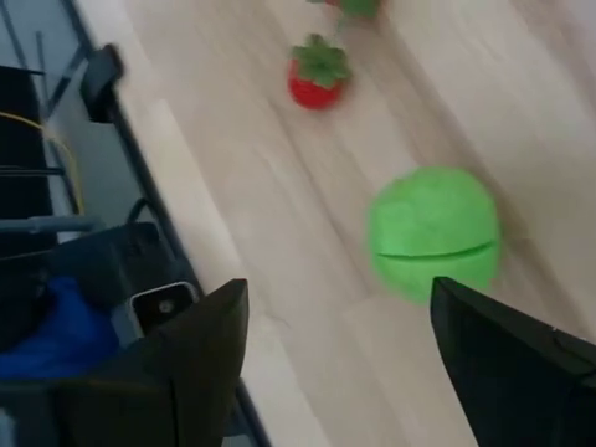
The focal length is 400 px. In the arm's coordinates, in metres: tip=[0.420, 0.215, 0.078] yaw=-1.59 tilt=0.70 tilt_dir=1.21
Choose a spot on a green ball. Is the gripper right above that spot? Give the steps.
Green ball: at (435, 234)
Spot straight below the gripper: (399, 266)
Error right in the image ≈ 0.011 m
Error up in the image ≈ 0.012 m
Image right, in the arm's axes = (cos(yaw), sin(yaw)) = (cos(-1.59), sin(-1.59)) = (-0.019, -1.000)
Image up, in the arm's axes = (-sin(yaw), cos(yaw)) = (1.000, -0.019)
Move = error right × image right + error up × image up = 0.011 × (-0.019, -1.000) + 0.012 × (1.000, -0.019) = (0.012, -0.011) m
New position = tip + move = (0.420, 0.215) + (0.012, -0.011) = (0.432, 0.204) m
Length of the move = √(0.012² + (-0.011)²) = 0.016 m
Lined up (within 0.02 m)? 0.016 < 0.02, so yes
